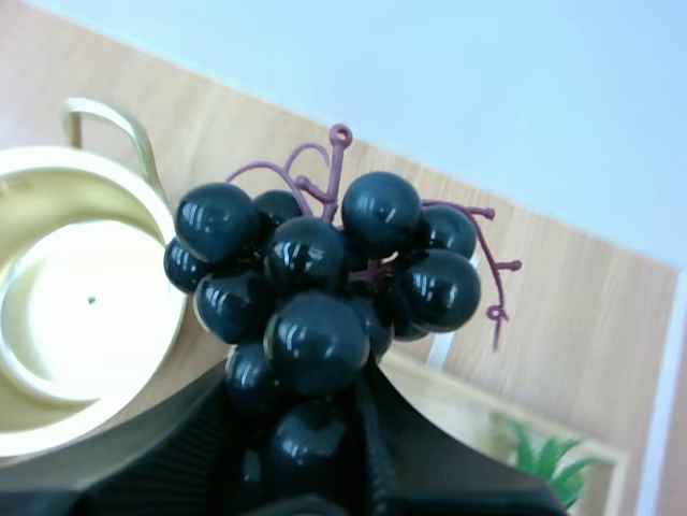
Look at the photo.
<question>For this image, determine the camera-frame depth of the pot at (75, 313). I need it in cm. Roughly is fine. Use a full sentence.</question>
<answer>The pot at (75, 313) is at a depth of 29 cm.</answer>
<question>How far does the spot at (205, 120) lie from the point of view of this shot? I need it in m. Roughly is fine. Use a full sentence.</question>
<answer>The z-distance from the camera to the spot at (205, 120) is 0.34 m.</answer>
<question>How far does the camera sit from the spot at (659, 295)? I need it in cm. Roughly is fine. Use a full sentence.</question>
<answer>The spot at (659, 295) has a depth from the camera of 32 cm.</answer>
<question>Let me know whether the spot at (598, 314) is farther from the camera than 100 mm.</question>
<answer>yes</answer>
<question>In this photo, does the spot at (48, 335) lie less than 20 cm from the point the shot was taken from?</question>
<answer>no</answer>
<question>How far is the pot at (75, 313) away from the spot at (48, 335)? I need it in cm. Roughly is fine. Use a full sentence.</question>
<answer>The pot at (75, 313) and the spot at (48, 335) sit about 2 cm from each other.</answer>
